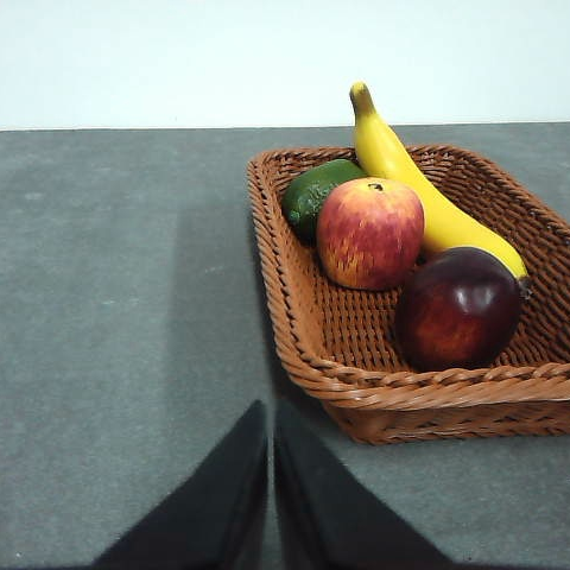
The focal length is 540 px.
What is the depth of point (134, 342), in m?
0.332
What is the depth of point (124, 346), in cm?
32.9
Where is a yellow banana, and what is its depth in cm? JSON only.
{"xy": [382, 154], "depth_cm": 41.0}
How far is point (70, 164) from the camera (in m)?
0.585
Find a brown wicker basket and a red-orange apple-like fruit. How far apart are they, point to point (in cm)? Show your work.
Brown wicker basket: pixel (569, 367), depth ≈ 22.3 cm
Red-orange apple-like fruit: pixel (369, 232), depth ≈ 32.9 cm
Gap in the image plane ≈ 9.1 cm
Depth gap = 32.9 - 22.3 = 10.6 cm
Total distance = sqrt(gap in the image plane^2 + depth gap^2) = sqrt(9.1^2 + 10.6^2) = 14.0 cm
